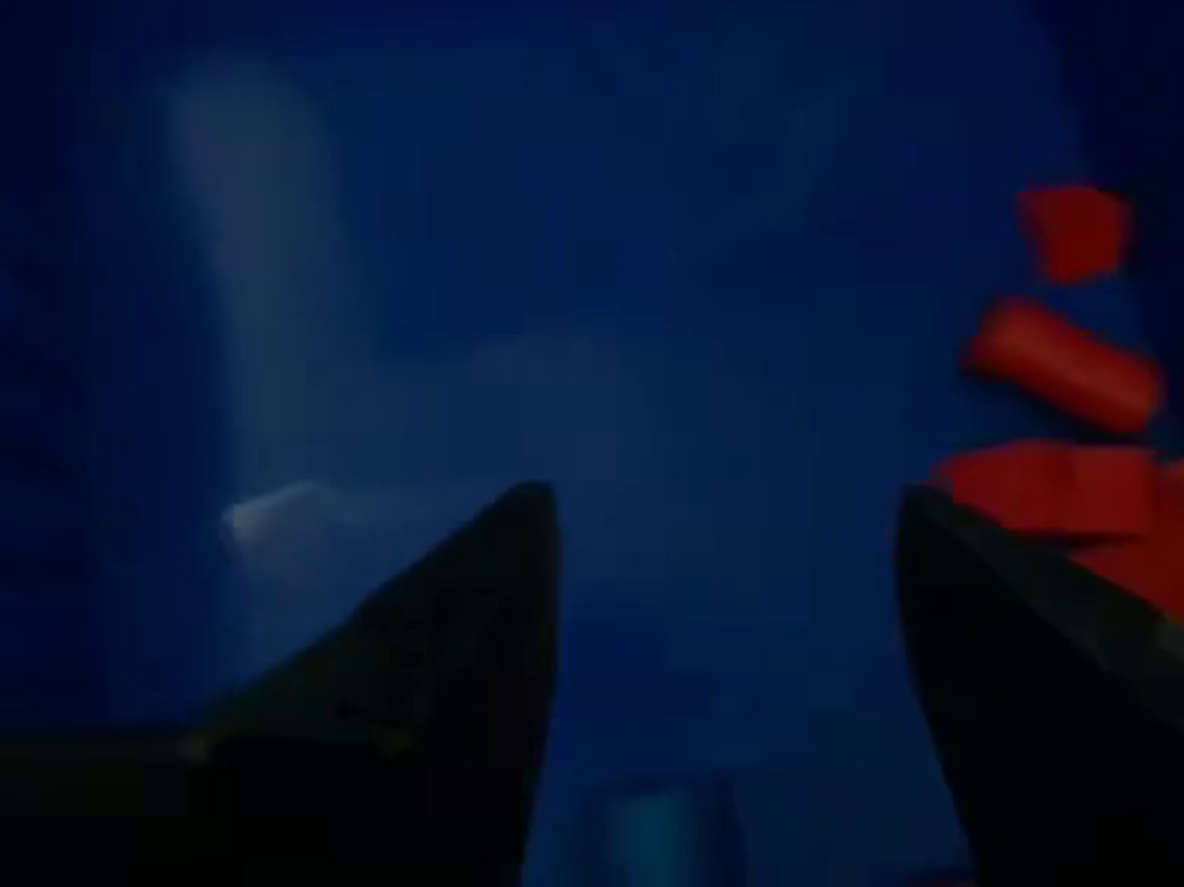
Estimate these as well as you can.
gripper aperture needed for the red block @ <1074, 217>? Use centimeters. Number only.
3.7
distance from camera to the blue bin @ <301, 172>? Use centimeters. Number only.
36.4
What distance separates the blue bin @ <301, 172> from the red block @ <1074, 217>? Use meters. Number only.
0.297
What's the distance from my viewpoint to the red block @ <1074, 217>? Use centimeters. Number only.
37.9
